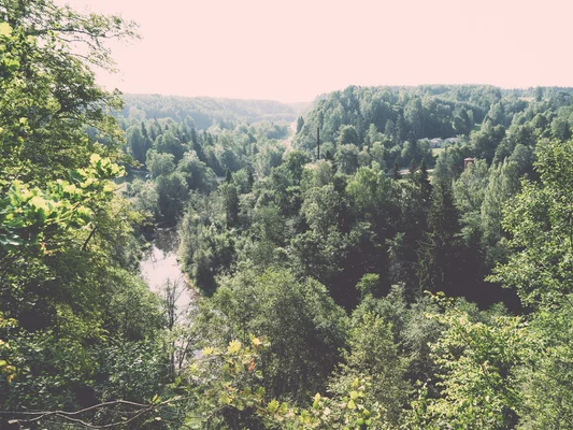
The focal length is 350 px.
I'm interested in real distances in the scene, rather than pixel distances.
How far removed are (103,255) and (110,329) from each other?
35.9ft

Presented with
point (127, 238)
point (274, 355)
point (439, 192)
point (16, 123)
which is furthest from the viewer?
point (439, 192)

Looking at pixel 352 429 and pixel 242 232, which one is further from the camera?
pixel 242 232

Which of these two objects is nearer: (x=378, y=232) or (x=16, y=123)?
(x=16, y=123)

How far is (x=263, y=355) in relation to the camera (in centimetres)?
2202

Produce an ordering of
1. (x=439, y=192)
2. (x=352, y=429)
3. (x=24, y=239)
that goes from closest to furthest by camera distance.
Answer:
(x=24, y=239), (x=352, y=429), (x=439, y=192)

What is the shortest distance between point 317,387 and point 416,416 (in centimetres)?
1723

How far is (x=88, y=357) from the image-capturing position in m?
8.98

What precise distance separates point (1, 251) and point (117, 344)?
14.3 meters

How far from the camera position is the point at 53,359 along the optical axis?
24.5 feet

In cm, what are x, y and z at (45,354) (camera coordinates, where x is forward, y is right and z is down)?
(770, -522, 302)

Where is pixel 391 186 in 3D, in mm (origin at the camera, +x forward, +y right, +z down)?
(52235, 15682, -4236)

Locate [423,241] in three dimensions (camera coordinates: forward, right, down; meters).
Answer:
(41.60, 16.20, 3.12)

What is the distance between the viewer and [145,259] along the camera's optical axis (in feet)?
204

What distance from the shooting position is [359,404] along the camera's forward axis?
3.94 metres

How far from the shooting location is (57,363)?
7653 mm

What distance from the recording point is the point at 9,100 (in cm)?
569

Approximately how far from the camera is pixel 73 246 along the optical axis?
9.82 metres

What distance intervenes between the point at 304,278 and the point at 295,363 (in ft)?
55.8

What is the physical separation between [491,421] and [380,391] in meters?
12.2

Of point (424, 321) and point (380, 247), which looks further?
point (380, 247)

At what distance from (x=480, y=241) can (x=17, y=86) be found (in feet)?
154

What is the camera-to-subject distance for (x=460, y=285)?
38.0 metres
